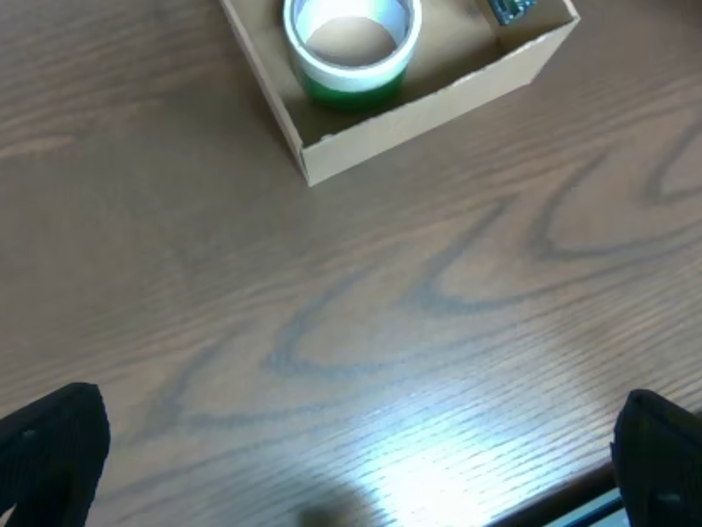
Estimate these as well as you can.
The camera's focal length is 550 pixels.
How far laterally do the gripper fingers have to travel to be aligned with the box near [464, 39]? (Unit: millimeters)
From here, 85 millimeters to the right.
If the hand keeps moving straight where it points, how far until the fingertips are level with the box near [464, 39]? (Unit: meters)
It's 0.385 meters.
